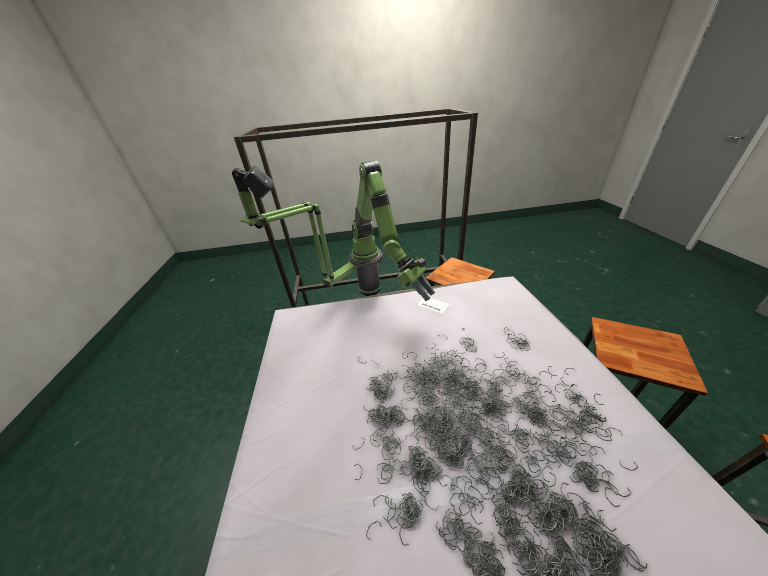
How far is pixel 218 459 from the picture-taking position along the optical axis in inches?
61.42

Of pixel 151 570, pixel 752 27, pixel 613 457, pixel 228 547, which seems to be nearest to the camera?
pixel 228 547

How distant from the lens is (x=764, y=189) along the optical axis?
2336 mm

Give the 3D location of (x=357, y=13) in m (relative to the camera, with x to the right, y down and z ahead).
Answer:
(-0.233, -2.415, 2.491)

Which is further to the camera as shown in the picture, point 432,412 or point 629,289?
point 629,289

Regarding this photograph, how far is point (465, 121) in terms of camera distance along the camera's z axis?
310.5 centimetres

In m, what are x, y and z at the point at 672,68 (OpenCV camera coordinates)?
(2.900, -2.206, 2.846)

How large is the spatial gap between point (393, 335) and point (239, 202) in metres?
2.926

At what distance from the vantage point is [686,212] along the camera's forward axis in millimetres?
2905

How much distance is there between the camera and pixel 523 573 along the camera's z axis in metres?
0.591

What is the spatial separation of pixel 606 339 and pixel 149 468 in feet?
7.902

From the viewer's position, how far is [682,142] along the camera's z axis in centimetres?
285.3

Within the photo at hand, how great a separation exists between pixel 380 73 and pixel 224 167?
1871 millimetres

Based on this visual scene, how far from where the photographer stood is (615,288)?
2.500 m

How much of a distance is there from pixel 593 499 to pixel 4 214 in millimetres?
3315

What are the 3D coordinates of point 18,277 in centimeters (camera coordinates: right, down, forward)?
(-239.1, -6.9, 185.2)

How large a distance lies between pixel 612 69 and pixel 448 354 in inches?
153.96

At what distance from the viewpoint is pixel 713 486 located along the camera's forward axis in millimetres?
686

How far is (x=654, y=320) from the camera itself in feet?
7.083

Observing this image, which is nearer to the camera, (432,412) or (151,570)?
(432,412)

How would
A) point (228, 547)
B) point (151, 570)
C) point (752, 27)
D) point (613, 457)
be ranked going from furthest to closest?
1. point (752, 27)
2. point (151, 570)
3. point (613, 457)
4. point (228, 547)

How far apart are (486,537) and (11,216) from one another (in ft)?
10.245

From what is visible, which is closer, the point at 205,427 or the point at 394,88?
the point at 205,427
